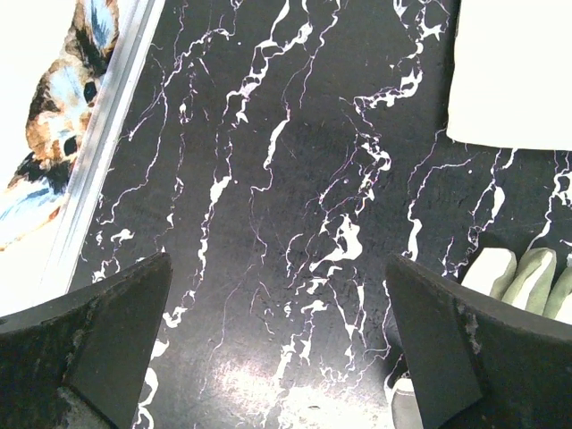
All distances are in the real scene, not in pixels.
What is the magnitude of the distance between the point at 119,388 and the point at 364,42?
1.051 feet

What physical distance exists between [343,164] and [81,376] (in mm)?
263

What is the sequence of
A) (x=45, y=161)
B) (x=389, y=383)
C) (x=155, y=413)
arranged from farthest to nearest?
1. (x=45, y=161)
2. (x=155, y=413)
3. (x=389, y=383)

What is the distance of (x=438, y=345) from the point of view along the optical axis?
100mm

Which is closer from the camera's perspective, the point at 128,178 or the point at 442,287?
the point at 442,287

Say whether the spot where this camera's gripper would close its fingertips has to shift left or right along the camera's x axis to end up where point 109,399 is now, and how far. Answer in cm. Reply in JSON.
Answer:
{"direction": "left", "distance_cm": 4.7}

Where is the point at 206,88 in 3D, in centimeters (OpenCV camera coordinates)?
(-6.8, -12.2, 32.7)

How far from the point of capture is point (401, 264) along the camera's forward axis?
0.131 m

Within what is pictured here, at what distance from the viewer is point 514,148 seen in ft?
0.967

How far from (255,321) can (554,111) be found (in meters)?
0.307

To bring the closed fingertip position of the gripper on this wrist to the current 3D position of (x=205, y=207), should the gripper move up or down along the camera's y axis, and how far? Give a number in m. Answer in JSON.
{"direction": "up", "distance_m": 0.028}

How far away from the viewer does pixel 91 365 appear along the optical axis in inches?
3.48

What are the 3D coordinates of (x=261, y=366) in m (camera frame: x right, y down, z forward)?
(-0.016, 0.133, 0.310)

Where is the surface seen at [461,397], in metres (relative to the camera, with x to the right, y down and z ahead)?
(0.046, 0.045, 0.087)

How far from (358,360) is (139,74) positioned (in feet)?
1.094

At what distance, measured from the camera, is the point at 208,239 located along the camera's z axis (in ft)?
1.052

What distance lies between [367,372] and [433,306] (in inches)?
8.90

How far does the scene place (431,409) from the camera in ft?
0.344

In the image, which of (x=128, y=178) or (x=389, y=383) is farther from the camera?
(x=128, y=178)

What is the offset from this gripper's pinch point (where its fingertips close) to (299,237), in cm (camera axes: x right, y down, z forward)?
(1.9, -0.1, 16.2)

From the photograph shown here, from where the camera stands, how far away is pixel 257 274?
314 mm

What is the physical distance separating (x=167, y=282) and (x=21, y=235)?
288 millimetres

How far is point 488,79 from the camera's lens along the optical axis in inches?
11.52

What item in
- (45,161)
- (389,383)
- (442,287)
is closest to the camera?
(442,287)

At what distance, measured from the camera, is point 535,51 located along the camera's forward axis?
0.288m

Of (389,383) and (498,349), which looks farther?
(389,383)

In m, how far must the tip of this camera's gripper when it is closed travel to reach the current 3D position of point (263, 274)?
0.168
